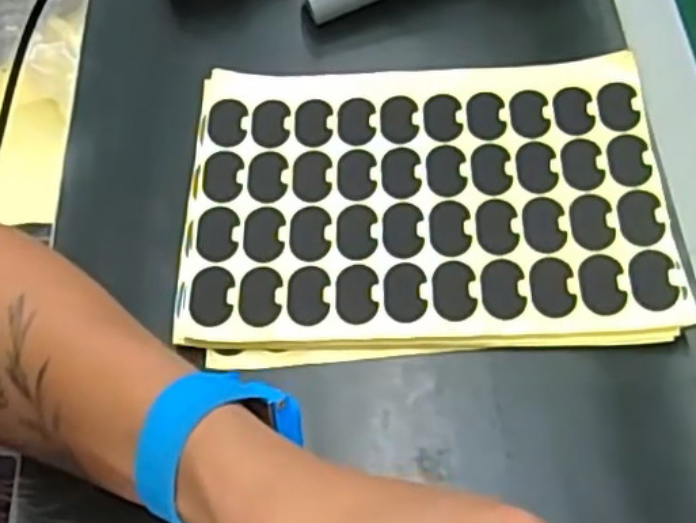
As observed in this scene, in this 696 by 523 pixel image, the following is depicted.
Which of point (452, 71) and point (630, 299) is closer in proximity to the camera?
point (630, 299)

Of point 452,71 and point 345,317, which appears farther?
point 452,71

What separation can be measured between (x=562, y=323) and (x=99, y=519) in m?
0.21

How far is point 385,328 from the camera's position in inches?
14.54

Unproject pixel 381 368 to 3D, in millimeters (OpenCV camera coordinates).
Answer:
(15, 48, 372)

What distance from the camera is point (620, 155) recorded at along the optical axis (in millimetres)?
396

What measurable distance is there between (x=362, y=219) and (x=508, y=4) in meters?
0.17

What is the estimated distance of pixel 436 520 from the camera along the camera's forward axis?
200mm

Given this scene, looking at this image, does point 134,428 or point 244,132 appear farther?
point 244,132

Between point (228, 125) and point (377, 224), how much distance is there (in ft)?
0.32

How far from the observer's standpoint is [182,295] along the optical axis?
395 mm

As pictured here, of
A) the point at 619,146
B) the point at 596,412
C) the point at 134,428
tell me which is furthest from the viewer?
the point at 619,146

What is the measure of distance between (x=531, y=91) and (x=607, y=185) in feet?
0.22

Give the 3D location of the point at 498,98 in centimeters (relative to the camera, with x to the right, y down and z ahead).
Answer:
(7.7, -8.4, 41.9)

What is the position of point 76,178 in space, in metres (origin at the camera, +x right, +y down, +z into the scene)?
(-0.144, -0.044, 0.445)

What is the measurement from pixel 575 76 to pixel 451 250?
0.12m

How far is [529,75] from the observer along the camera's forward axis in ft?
1.39

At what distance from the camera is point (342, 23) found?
1.526 feet

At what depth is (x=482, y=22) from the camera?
469 millimetres

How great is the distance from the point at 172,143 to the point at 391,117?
0.400ft

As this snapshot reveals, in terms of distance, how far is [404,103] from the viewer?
1.393ft

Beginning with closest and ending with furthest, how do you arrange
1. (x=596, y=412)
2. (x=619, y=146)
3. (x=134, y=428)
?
1. (x=134, y=428)
2. (x=596, y=412)
3. (x=619, y=146)

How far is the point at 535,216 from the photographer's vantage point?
38.8cm
